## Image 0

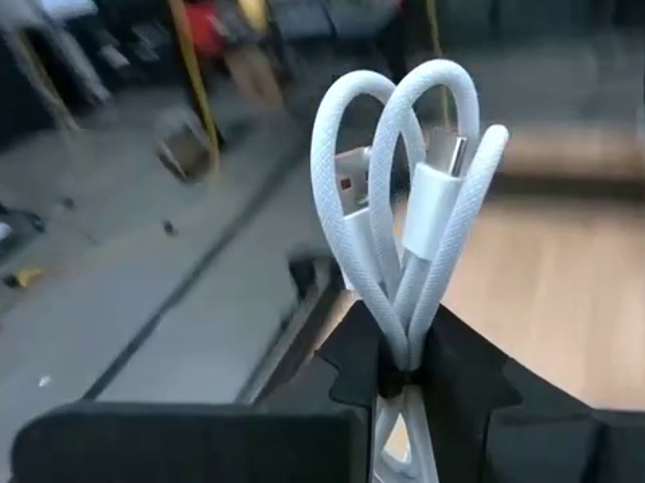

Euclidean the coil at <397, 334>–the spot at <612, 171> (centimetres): 52
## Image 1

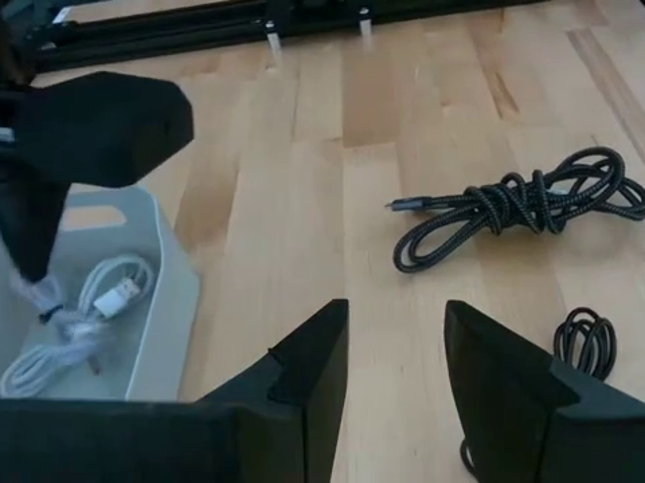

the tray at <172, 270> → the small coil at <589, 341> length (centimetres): 26
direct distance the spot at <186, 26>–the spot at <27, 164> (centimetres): 48
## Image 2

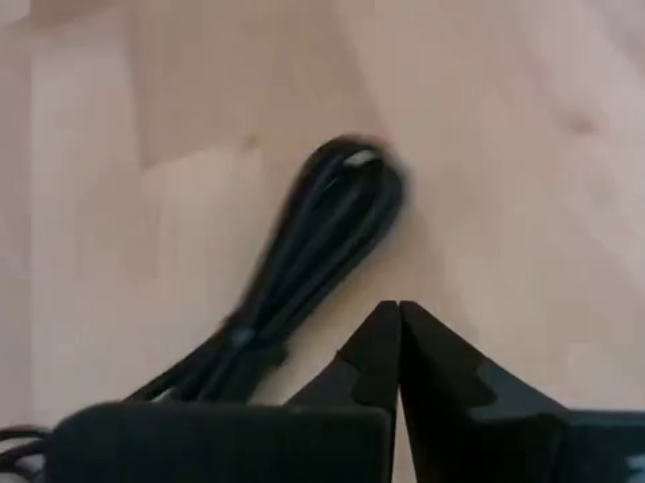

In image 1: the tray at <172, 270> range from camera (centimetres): 28
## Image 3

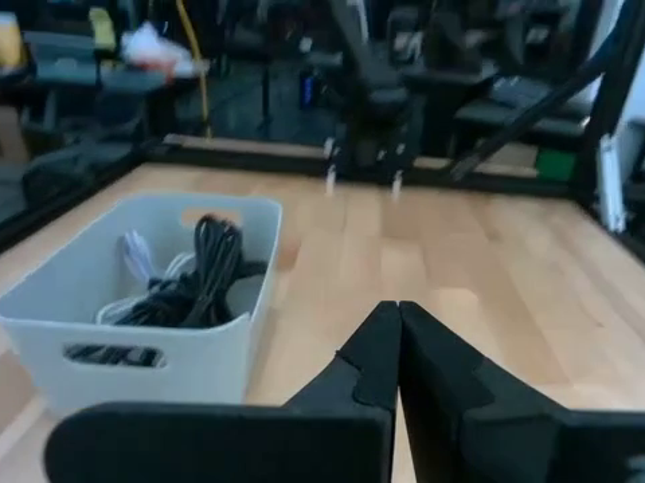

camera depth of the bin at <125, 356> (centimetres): 29
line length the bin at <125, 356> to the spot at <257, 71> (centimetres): 296
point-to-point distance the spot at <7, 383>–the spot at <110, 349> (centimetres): 11
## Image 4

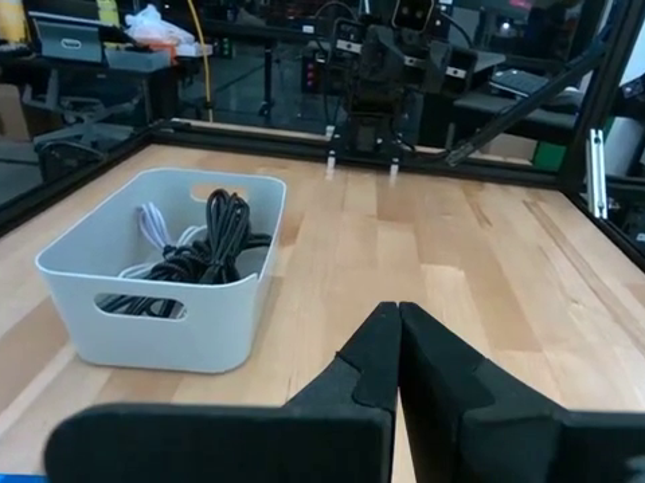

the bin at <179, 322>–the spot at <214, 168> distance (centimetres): 43
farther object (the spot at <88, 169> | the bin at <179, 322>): spot at <88, 169>
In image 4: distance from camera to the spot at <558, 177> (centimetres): 77
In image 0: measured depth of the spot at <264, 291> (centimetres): 182
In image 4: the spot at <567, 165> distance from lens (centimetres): 75
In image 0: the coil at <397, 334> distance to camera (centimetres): 9
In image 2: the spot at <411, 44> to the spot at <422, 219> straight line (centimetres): 8
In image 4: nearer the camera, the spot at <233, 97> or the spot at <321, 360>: spot at <321, 360>
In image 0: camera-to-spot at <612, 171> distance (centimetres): 48
